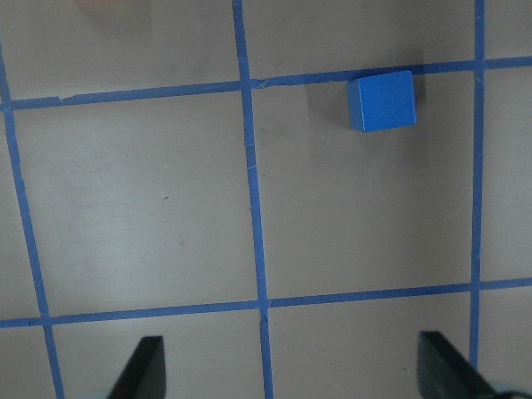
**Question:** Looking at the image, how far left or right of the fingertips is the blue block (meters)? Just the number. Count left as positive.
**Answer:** -0.099

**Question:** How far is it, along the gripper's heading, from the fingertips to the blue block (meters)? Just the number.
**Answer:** 0.234

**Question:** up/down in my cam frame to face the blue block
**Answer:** up

